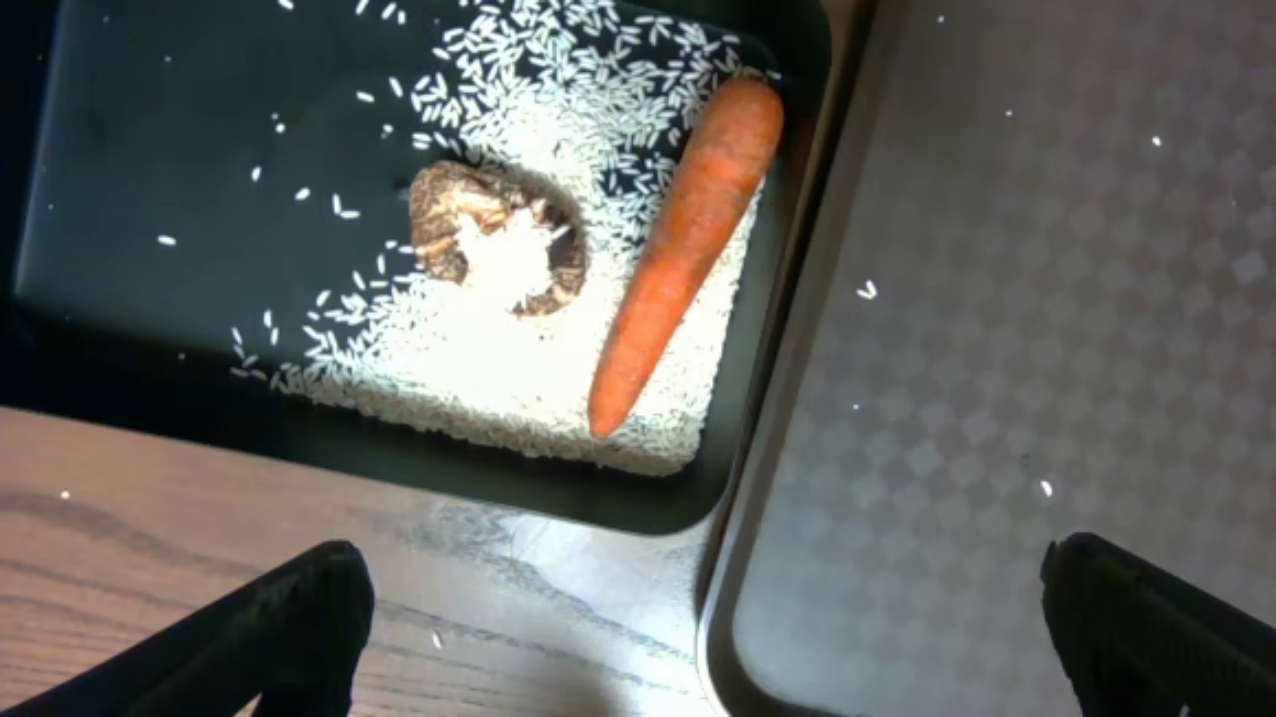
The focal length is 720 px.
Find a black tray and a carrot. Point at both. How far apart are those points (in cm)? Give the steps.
Black tray: at (91, 346), depth ≈ 25.3 cm
Carrot: at (735, 135), depth ≈ 23.1 cm
Offset in the image plane ≈ 24.0 cm
Depth offset = 25.3 - 23.1 = 2.2 cm
Total distance = sqrt(offset in the image plane^2 + depth offset^2) = sqrt(24.0^2 + 2.2^2) = 24.1 cm
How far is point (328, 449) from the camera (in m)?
0.245
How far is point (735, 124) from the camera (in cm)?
23.1
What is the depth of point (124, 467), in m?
0.262
